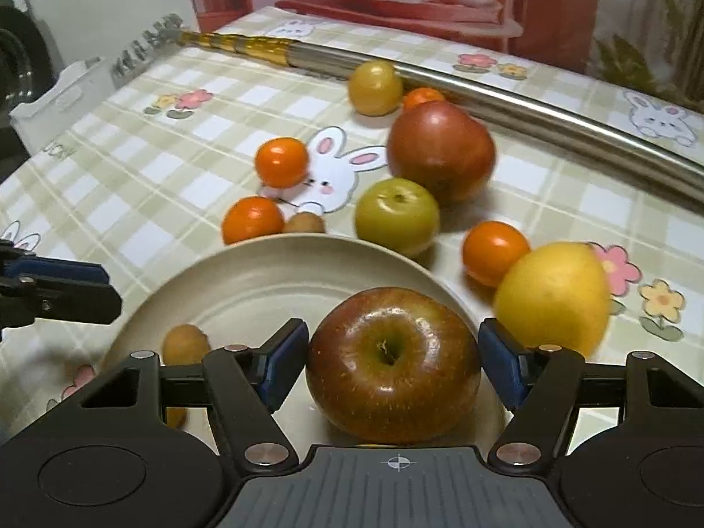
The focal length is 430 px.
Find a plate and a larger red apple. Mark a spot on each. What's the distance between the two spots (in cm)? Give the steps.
Plate: at (239, 294), depth: about 22.7 cm
Larger red apple: at (440, 149), depth: about 24.3 cm
Difference in the image plane: about 13.9 cm
Depth difference = 24.3 - 22.7 = 1.6 cm
Distance = sqrt(difference in the image plane^2 + depth difference^2) = sqrt(13.9^2 + 1.6^2) = 14.0 cm
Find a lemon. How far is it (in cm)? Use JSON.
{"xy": [555, 294], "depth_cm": 16.8}
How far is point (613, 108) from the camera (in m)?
0.362
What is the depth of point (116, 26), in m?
1.095
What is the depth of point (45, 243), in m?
0.276
